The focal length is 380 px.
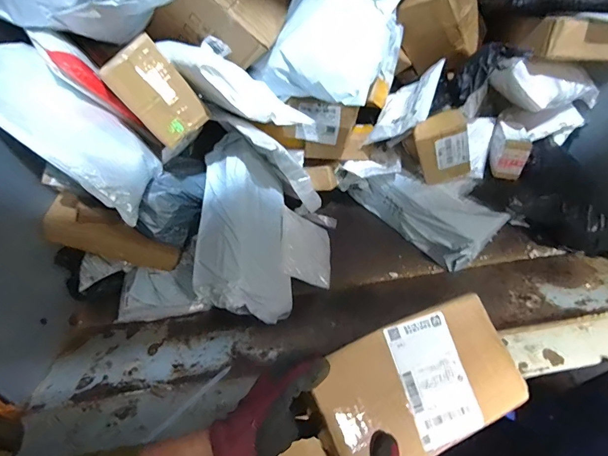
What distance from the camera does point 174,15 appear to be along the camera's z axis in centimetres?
61.1

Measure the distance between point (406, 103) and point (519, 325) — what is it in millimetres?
398

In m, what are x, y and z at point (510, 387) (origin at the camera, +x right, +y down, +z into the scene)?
(0.235, 0.182, 0.425)

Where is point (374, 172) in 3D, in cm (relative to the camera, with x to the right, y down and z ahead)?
(12.9, -10.1, 70.9)

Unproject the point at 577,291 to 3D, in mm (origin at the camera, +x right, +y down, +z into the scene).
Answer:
(459, 108, 636)

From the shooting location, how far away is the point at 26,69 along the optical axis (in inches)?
21.86

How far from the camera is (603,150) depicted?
2.303 ft

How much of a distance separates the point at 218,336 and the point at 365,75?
0.464 metres

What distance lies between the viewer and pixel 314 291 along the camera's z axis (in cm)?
72.8

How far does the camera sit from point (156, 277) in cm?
67.4

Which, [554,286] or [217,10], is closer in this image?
[217,10]

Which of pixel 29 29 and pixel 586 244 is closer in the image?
pixel 29 29

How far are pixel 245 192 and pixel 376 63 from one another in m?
0.279

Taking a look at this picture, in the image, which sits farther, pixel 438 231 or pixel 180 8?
pixel 438 231

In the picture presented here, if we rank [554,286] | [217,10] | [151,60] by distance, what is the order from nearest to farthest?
[151,60] < [217,10] < [554,286]

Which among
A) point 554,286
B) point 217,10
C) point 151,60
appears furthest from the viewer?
point 554,286

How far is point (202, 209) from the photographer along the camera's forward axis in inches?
26.13

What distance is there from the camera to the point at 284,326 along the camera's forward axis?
2.063 ft

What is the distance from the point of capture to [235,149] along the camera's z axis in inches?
26.99

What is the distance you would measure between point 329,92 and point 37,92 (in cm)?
41.3

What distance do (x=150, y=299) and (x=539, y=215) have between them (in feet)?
2.381

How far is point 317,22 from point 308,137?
7.21 inches

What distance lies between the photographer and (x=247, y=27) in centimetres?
58.4
